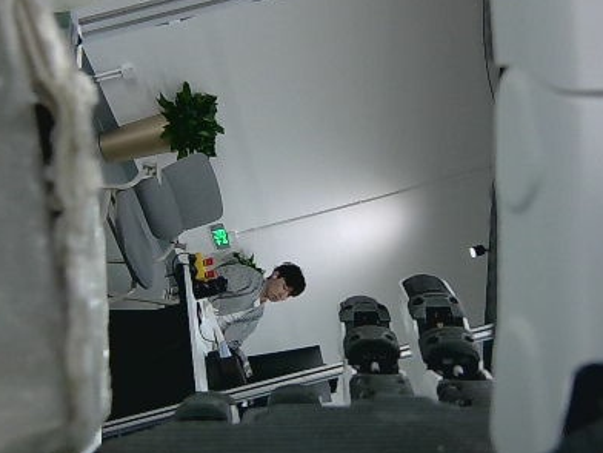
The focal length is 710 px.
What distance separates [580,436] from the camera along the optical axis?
0.125 meters

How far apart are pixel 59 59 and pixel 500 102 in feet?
0.396

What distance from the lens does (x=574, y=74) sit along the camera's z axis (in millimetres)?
145

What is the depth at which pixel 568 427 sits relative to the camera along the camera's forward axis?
137 millimetres

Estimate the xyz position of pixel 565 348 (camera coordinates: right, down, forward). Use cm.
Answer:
(5.2, 2.4, 14.1)

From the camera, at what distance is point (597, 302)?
0.451 ft

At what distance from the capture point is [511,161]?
158mm

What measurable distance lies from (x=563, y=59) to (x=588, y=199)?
0.031m

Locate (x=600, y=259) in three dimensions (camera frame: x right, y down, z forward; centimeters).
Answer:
(5.8, 0.6, 13.8)

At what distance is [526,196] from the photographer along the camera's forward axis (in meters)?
0.150

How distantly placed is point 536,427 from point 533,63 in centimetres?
7.5

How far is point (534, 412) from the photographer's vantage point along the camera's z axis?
0.147m

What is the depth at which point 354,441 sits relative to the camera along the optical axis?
0.517 ft

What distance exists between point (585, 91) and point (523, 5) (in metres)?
0.028

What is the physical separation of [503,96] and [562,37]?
19 millimetres

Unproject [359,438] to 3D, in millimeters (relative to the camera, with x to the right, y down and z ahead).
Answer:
(13, 47, 159)

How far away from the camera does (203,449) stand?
155 millimetres
